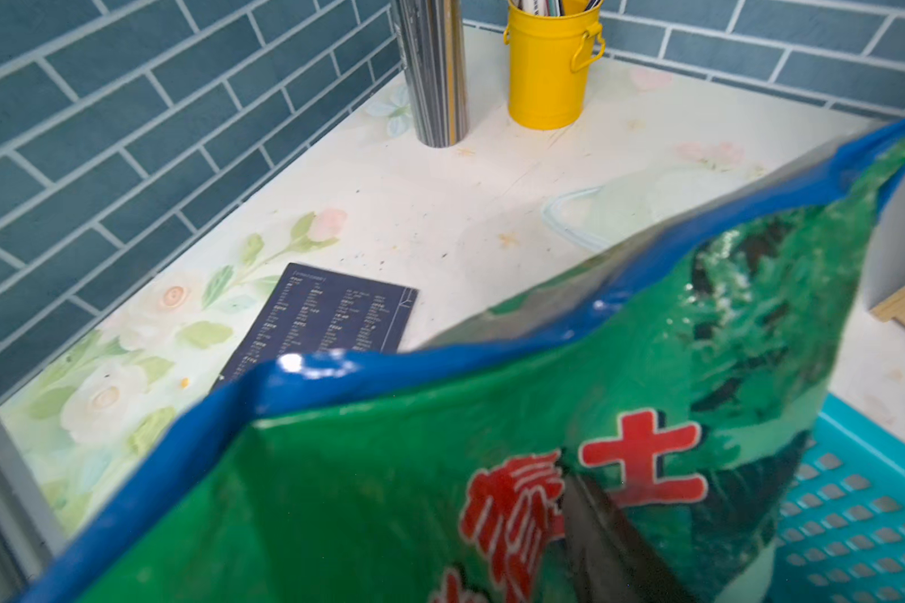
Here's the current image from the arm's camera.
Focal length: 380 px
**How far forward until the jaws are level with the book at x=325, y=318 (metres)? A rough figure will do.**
That'd be 0.23 metres.

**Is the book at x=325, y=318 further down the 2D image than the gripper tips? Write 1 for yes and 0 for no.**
0.

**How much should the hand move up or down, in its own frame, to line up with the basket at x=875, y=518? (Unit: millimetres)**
It's 98 millimetres down.

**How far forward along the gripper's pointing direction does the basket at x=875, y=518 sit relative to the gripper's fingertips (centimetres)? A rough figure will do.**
6 centimetres forward.

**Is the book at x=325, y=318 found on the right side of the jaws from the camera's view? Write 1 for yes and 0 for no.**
0

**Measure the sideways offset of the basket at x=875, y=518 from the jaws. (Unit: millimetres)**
211 millimetres right, approximately.

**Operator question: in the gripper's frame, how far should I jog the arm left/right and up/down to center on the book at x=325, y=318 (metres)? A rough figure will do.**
It's 0.11 metres left and 0.10 metres down.

